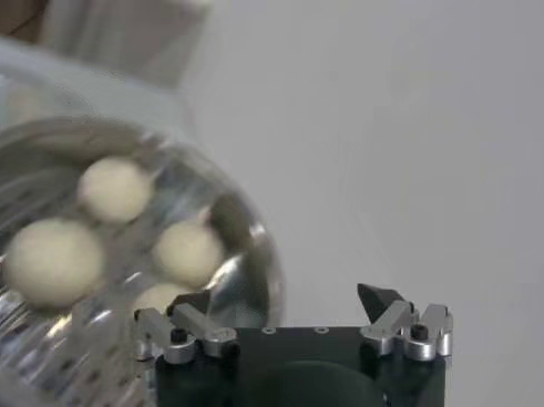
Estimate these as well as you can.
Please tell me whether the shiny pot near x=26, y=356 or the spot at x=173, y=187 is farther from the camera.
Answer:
spot at x=173, y=187
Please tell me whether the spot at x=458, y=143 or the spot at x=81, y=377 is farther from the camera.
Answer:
spot at x=458, y=143
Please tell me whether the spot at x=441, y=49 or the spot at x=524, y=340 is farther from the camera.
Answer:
spot at x=441, y=49
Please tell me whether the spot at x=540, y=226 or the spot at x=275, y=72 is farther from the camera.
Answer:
spot at x=275, y=72
